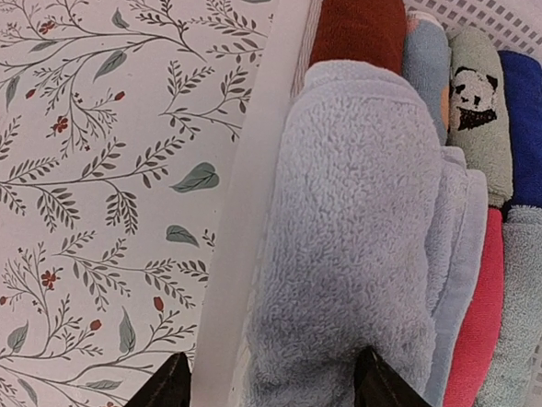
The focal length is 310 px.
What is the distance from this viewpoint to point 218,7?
0.223m

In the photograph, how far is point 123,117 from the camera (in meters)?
0.201

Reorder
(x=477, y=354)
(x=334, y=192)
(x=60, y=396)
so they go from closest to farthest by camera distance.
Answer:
(x=334, y=192)
(x=477, y=354)
(x=60, y=396)

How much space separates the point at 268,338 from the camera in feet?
0.305

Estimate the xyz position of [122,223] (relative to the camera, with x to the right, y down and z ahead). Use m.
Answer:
(-0.099, 0.013, 0.193)

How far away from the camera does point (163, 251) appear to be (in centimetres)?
19.5

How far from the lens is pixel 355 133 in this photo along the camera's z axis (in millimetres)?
92

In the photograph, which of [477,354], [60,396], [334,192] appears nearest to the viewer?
[334,192]

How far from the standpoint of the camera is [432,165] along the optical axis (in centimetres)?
9.9

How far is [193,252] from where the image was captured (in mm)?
199

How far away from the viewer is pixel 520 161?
171 mm

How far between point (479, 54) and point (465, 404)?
23.8cm

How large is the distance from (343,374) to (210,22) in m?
0.250

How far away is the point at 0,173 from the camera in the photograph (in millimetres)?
180

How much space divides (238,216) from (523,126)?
0.215 metres

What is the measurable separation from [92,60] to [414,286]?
0.258 metres

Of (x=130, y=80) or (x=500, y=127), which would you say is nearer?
(x=500, y=127)

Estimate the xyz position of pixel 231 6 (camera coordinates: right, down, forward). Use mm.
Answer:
(-33, -163, 225)

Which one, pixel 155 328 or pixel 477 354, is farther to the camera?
pixel 155 328

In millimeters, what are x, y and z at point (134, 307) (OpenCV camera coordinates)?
(-91, 69, 188)

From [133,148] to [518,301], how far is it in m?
0.276

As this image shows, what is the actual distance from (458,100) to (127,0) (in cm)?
27.4

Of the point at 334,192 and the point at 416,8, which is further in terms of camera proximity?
the point at 416,8
